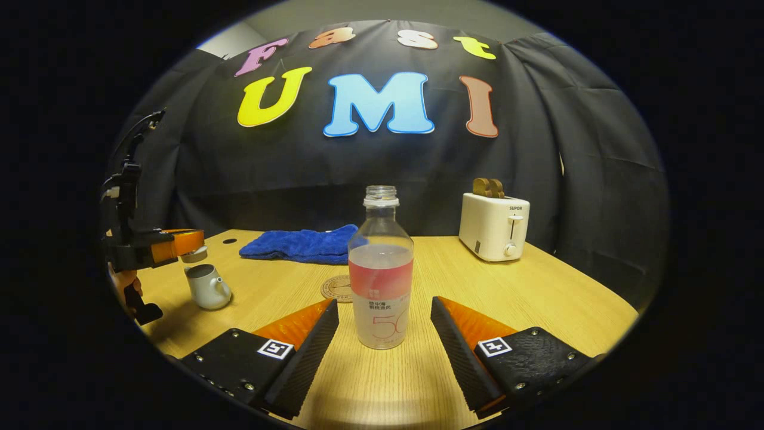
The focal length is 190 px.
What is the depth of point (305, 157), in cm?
57.5
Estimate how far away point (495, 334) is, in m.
0.08
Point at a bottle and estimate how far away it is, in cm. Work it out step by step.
Position in the image: (380, 245)
Edge pixels: (349, 267), (412, 267)
Size in the image = 412 - 349 = 63 px
Actual size ≈ 5.0 cm
Distance = focal length * actual size / size in the image = 190 * 5.0 / 63 = 15.1 cm
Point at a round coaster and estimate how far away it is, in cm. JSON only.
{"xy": [335, 288], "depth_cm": 30.3}
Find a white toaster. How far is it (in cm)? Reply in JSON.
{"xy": [494, 217], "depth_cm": 35.3}
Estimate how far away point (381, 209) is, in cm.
14.7
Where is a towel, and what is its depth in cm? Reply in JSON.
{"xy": [306, 245], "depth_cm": 44.7}
